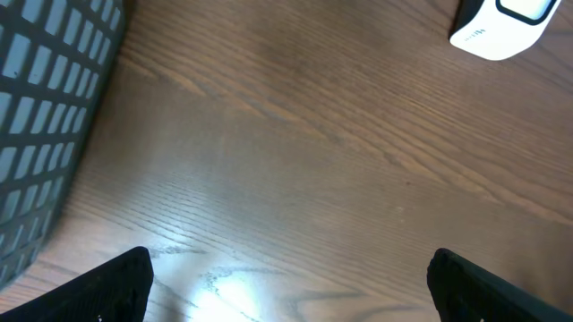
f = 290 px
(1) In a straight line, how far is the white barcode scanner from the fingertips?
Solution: 41.1 cm.
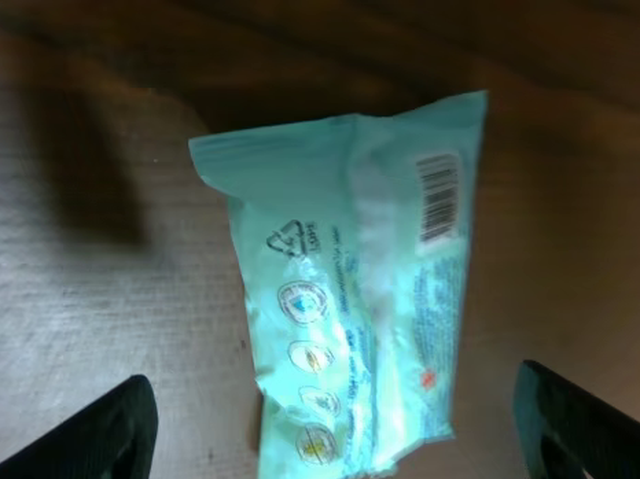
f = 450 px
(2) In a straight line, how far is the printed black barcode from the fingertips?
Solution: 7.2 cm.
